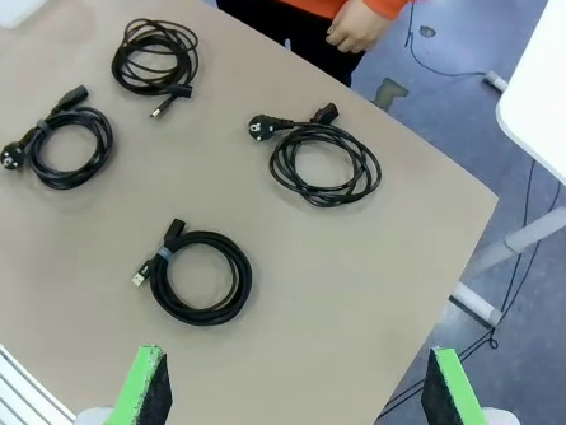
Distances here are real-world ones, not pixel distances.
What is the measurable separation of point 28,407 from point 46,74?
1.720 feet

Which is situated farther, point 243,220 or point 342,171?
point 342,171

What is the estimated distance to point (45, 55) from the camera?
0.655 meters

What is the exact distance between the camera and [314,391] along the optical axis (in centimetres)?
52.9

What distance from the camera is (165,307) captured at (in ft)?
1.715

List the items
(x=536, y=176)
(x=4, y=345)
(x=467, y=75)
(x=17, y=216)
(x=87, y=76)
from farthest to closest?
1. (x=467, y=75)
2. (x=536, y=176)
3. (x=87, y=76)
4. (x=17, y=216)
5. (x=4, y=345)

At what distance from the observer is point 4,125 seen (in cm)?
60.5

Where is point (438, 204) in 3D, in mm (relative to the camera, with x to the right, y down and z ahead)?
(224, -13, 640)

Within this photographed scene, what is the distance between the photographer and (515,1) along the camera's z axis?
2213 mm

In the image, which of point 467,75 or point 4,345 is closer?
point 4,345

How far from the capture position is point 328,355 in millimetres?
547

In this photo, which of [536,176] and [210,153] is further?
[536,176]

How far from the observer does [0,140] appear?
0.595 meters

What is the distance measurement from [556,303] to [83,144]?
172.7cm

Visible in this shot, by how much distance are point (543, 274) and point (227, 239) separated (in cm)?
153.0

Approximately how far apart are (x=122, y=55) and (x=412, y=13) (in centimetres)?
177.5

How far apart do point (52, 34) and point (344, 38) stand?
500 millimetres

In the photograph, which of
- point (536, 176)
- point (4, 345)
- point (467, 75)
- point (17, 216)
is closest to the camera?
point (4, 345)

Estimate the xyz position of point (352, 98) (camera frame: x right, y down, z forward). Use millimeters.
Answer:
(107, -175, 687)

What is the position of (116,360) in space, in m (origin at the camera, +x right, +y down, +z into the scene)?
(-0.202, 0.177, 0.512)

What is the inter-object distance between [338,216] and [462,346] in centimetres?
111.5

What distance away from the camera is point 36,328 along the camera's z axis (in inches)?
20.12

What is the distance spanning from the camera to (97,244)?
56.0 cm
